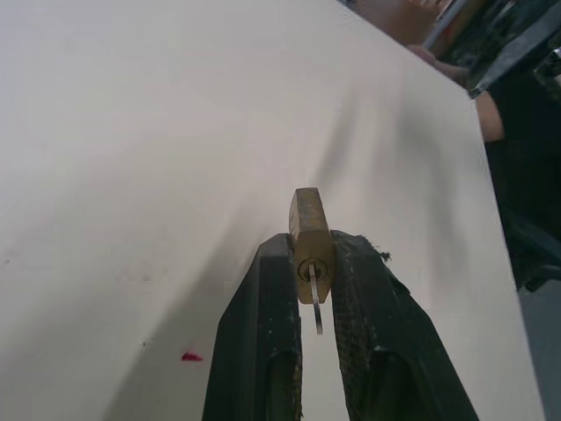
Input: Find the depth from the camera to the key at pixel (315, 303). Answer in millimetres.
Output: 91
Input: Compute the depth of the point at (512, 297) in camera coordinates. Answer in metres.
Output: 0.239
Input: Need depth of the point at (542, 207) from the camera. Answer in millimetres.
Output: 779
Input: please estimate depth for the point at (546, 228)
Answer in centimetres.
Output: 78.7
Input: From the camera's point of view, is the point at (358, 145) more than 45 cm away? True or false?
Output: false
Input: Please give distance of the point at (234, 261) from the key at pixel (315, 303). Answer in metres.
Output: 0.063
